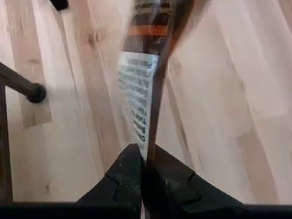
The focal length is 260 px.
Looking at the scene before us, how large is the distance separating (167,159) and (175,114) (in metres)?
0.27

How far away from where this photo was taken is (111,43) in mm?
375

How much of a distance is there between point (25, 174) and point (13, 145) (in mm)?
46

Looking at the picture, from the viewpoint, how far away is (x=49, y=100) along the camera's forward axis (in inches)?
14.16

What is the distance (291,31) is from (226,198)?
38.1 centimetres

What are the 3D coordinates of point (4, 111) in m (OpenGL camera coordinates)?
(-0.148, -0.002, -0.251)

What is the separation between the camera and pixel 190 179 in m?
0.07

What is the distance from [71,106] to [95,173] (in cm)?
10.0

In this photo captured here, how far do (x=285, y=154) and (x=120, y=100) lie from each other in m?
0.22

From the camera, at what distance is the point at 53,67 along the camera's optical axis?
370 millimetres

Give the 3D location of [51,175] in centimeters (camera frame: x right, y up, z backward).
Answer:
(-12.9, -9.1, -33.8)

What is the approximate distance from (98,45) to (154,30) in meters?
0.31

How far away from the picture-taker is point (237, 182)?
0.33 m

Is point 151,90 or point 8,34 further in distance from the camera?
point 8,34

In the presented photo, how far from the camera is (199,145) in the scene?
0.34 meters

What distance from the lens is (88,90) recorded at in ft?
1.19

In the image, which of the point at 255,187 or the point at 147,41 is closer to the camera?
the point at 147,41

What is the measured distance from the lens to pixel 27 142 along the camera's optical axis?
0.35 metres

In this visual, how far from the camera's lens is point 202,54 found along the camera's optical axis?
368 mm

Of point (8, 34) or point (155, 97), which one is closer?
point (155, 97)

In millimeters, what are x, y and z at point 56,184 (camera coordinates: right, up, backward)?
(-122, -103, -336)
